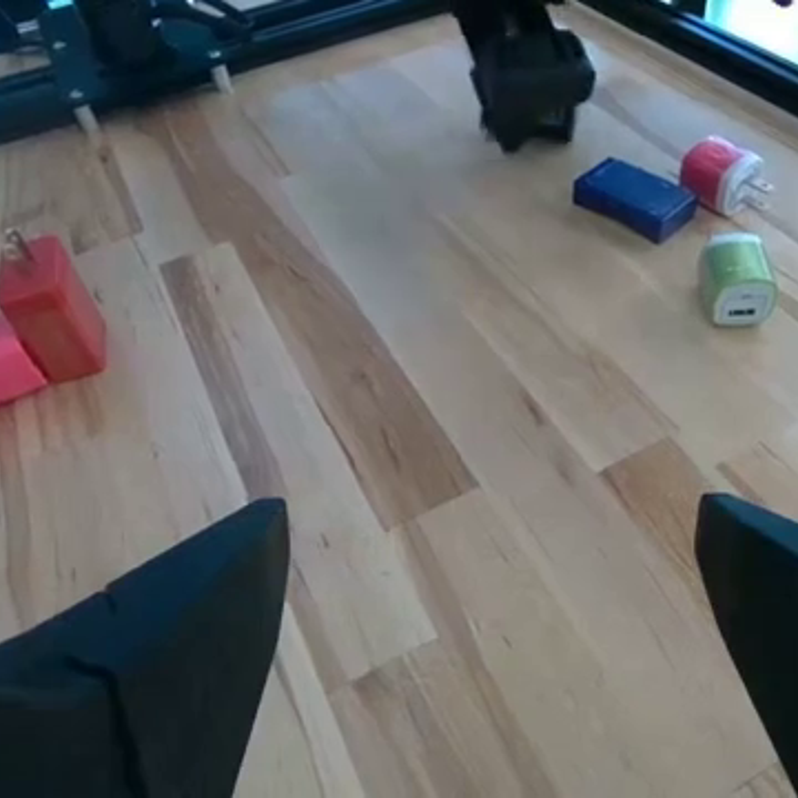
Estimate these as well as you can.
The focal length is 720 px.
- Suppose each object is pasted where the other one was. Is the red block located at (43, 298) now to the left or right of the blue block located at (619, 189)?
- right
- Would pushing the red block located at (43, 298) toward the blue block located at (619, 189) send it rightward in this image?
- yes
